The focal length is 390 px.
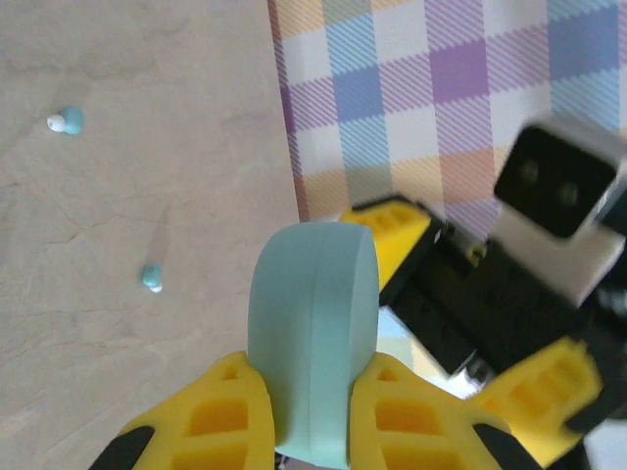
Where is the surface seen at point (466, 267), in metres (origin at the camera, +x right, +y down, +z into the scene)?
(0.084, 0.017, 0.203)

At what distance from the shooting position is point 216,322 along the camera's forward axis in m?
0.457

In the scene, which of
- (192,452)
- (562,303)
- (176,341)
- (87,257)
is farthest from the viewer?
(176,341)

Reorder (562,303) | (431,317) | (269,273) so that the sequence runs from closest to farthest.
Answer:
(269,273), (562,303), (431,317)

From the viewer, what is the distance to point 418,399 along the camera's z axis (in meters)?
0.068

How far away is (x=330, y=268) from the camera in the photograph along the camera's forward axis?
7.6cm

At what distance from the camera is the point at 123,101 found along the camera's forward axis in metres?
0.353

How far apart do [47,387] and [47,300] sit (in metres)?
0.061

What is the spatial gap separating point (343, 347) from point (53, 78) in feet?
1.085

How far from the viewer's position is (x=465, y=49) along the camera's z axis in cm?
63.7

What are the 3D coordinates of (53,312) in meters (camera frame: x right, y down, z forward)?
(-0.186, 0.056, 0.278)

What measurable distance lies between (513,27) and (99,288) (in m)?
0.691

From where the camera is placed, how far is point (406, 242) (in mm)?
187

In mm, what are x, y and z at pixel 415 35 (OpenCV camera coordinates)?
(186, -346, 658)

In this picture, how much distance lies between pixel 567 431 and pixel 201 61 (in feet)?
1.622

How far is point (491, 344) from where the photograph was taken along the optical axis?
0.184 metres

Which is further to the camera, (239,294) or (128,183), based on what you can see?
(239,294)

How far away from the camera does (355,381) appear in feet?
0.250

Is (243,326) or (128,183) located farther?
(243,326)

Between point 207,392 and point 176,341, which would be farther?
point 176,341

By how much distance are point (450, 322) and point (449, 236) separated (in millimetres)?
47

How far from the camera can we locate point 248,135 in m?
0.564

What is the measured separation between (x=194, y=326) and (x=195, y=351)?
2.6cm
